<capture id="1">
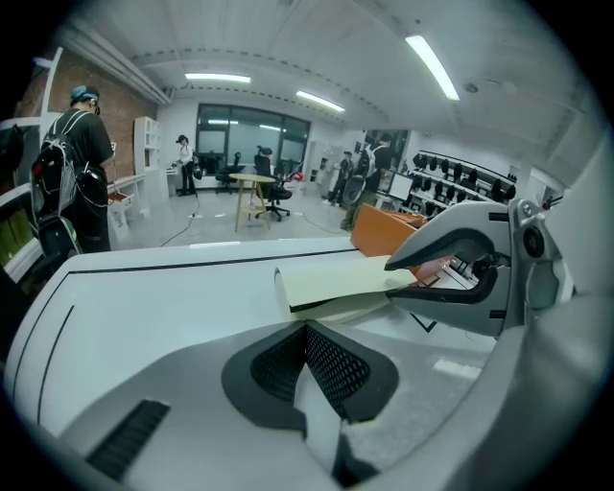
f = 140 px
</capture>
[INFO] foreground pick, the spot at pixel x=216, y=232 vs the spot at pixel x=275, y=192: spot at pixel x=216, y=232
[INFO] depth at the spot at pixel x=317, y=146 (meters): 4.0
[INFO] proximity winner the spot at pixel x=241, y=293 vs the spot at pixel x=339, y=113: spot at pixel x=241, y=293
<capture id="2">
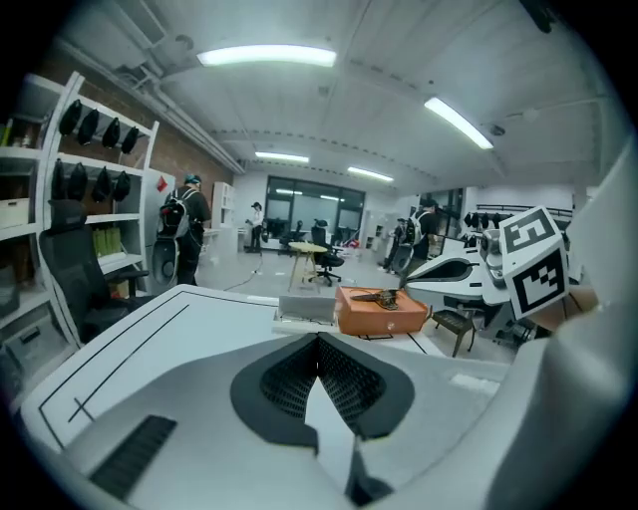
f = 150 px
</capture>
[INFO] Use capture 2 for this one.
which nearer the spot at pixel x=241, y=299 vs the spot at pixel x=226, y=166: spot at pixel x=241, y=299
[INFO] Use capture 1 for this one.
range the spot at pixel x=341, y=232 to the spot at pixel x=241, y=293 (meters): 2.5
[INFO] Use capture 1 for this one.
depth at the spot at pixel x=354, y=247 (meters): 0.3
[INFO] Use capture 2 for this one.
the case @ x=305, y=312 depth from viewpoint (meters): 0.4
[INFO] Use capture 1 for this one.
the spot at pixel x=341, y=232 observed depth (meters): 2.5
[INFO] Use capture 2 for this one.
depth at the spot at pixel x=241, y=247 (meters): 4.3
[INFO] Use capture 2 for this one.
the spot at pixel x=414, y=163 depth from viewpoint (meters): 2.9
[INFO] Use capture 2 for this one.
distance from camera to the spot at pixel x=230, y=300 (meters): 0.4
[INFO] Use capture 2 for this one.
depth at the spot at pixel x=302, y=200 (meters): 4.7
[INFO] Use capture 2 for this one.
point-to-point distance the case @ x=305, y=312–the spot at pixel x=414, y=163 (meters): 4.2
